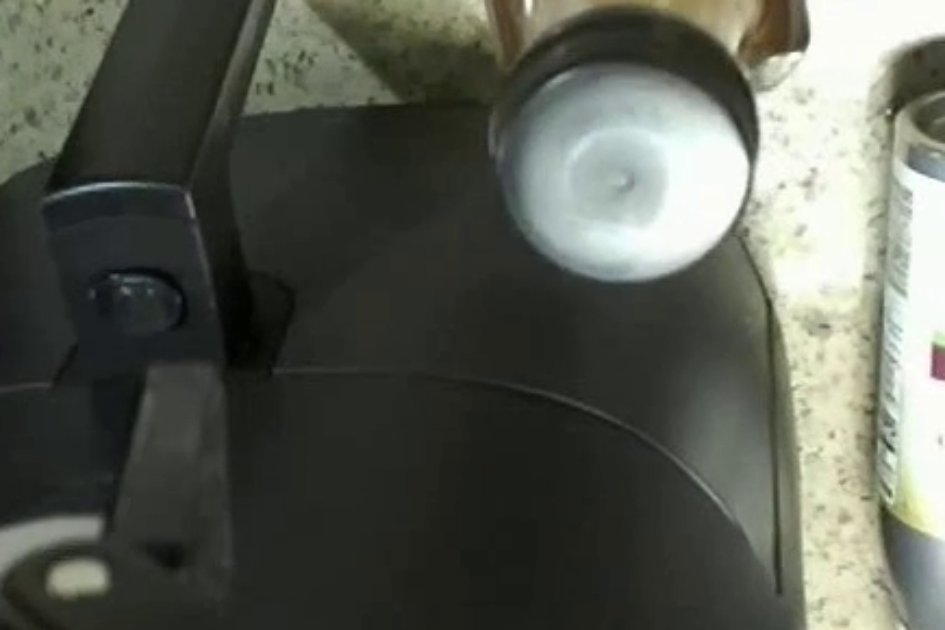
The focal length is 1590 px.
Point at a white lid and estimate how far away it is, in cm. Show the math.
Position in the image: (622, 144)
Endpoints: (500, 172), (750, 172)
Span in the image = 750 - 500 = 250 px
Actual span ≈ 3.8 cm
Distance = focal length × actual span / span in the image = 1590 × 3.8 / 250 = 24.2 cm
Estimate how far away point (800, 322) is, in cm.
48.9
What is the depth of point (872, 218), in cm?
46.8
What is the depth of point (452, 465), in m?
0.31
